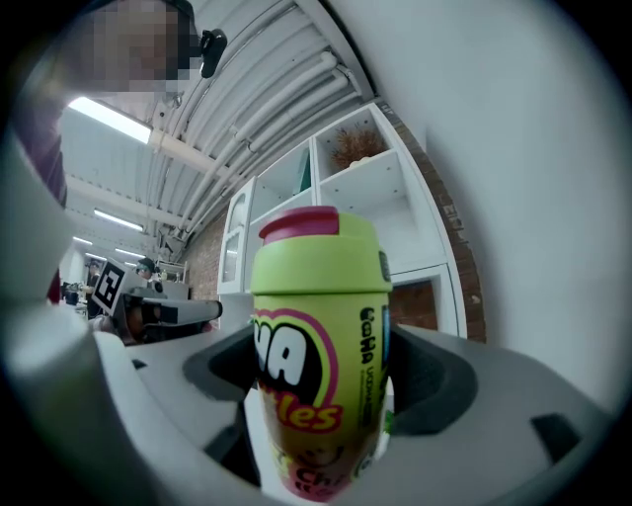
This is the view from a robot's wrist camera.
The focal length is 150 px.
Operator: Can you see the cup? (yes/no)
Robot: Yes.
Operator: Which sits closer to the camera, point (300, 128) or point (195, 251), in this frame?
Robot: Point (300, 128).
